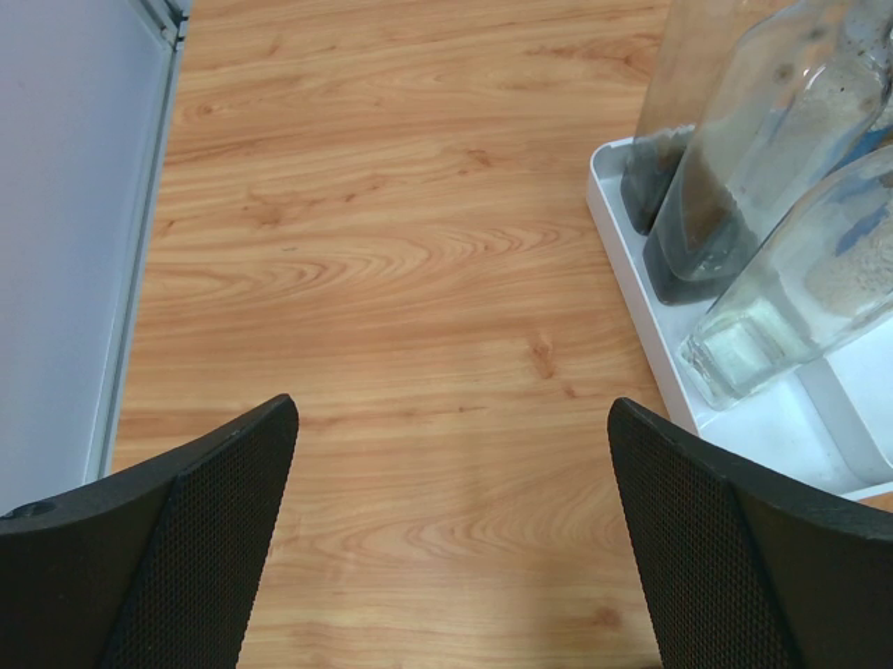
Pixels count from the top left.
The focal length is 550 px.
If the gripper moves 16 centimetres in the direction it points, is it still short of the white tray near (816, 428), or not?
no

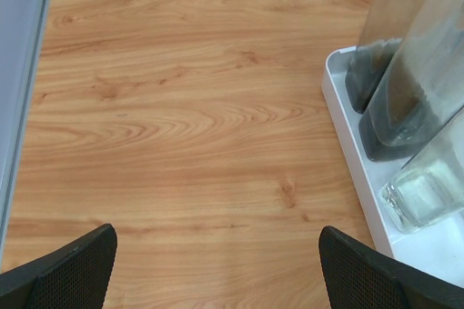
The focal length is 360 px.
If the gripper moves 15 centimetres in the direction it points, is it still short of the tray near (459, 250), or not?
no

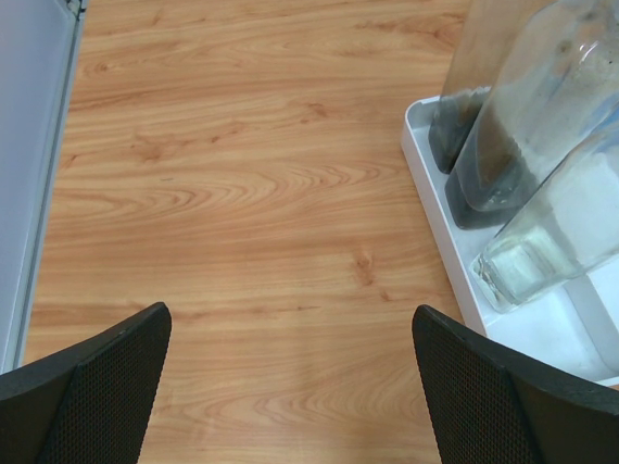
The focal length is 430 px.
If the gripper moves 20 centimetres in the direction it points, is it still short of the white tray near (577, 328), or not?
no

